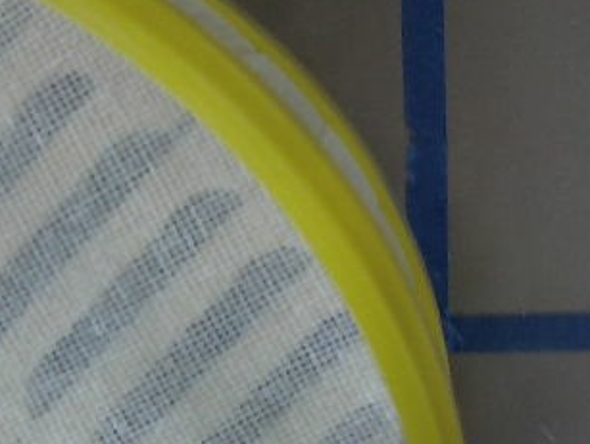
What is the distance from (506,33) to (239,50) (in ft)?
0.332

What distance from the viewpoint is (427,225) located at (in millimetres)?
214

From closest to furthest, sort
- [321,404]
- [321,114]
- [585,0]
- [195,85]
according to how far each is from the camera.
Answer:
[195,85] → [321,114] → [321,404] → [585,0]

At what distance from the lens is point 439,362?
0.124 meters

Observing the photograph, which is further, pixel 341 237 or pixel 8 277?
pixel 8 277

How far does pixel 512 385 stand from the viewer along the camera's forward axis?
0.721ft

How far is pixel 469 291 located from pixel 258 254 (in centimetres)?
7.8

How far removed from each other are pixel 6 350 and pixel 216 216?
5.0 cm

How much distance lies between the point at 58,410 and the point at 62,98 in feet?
0.195

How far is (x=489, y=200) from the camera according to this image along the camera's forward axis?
0.211 m

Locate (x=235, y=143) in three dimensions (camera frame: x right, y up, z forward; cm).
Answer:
(-0.7, 1.0, 11.2)

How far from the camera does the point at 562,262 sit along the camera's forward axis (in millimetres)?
212

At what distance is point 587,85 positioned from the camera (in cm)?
20.3

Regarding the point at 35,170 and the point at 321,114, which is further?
the point at 35,170

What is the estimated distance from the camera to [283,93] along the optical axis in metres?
0.123

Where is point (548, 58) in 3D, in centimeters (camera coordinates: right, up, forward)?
(5.9, 3.8, 20.3)

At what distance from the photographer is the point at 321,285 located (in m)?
0.154

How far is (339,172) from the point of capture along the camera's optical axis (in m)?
0.119

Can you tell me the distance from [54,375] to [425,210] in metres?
0.092

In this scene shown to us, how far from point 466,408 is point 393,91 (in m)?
0.081

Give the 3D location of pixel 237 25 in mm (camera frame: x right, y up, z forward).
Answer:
(-9, 30, 136)

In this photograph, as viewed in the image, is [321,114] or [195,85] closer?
[195,85]

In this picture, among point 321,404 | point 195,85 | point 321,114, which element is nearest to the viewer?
point 195,85
